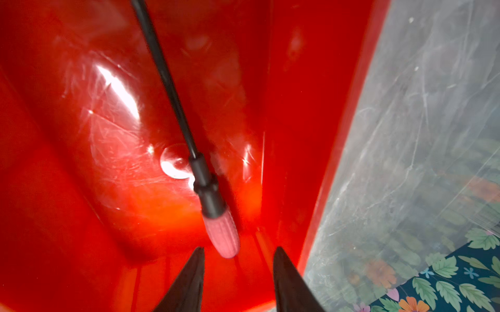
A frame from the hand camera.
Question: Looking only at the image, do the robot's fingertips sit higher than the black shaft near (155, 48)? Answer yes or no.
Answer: No.

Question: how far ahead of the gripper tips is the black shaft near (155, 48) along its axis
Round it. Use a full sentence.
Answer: Measured along the approach axis, the fingertips are short of the black shaft near (155, 48) by 0.02 meters.

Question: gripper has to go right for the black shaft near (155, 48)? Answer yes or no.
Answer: no

